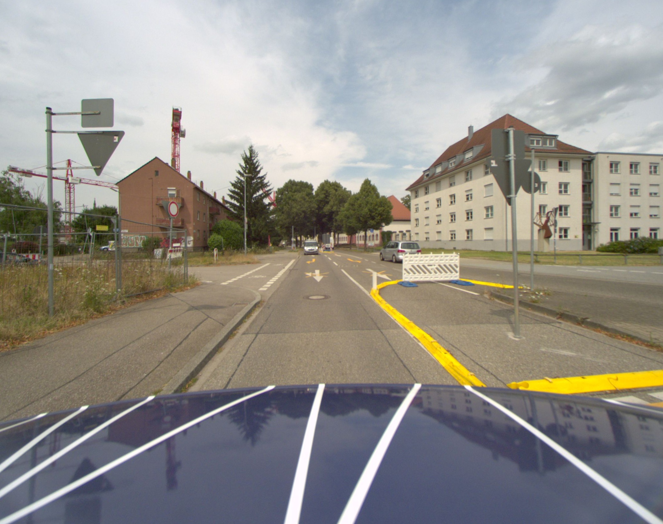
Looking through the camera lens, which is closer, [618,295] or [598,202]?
[618,295]

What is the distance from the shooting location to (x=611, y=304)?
7521 mm

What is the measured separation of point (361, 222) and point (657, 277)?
33.1 meters

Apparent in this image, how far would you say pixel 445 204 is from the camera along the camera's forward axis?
146 ft

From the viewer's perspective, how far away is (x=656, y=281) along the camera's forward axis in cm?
1184

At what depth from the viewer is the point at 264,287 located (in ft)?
35.6

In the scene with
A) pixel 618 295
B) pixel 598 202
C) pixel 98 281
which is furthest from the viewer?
pixel 598 202

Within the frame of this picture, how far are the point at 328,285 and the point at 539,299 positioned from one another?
6528mm

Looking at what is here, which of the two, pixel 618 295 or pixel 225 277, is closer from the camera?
pixel 618 295

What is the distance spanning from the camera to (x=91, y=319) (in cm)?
536

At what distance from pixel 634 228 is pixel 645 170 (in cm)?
734

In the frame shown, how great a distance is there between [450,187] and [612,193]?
1842 centimetres

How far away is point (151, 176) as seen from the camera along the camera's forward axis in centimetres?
3636

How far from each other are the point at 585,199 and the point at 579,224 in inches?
176

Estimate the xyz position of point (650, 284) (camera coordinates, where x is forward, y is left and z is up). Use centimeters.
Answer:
(1130, -1207, -80)

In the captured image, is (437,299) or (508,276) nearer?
(437,299)

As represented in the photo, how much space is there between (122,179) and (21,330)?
133ft

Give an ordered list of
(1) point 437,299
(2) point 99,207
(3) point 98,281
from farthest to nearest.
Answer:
(2) point 99,207 > (1) point 437,299 > (3) point 98,281

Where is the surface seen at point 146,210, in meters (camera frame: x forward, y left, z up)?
(36.56, 24.78, 6.84)

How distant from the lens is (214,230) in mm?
43139

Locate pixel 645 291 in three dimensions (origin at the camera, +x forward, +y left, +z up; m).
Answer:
(9.43, -9.92, -0.92)

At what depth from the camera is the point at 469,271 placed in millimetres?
16263

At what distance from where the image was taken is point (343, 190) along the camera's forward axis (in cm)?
6252
